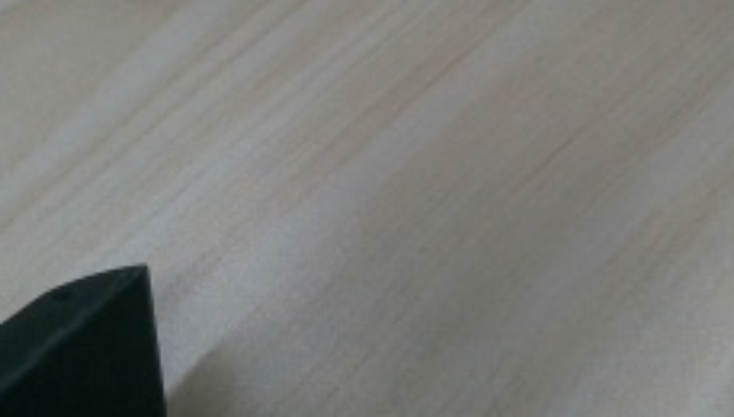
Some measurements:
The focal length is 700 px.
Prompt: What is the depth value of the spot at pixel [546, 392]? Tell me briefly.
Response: 0.097 metres from the camera.

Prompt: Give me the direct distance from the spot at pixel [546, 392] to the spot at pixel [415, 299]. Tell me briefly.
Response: roughly 0.024 metres

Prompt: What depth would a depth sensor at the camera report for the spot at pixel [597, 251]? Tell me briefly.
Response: Looks like 0.107 metres.

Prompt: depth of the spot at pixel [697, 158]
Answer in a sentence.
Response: The spot at pixel [697, 158] sits about 0.114 metres away.

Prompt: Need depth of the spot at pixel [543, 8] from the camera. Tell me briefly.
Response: 0.134 metres.

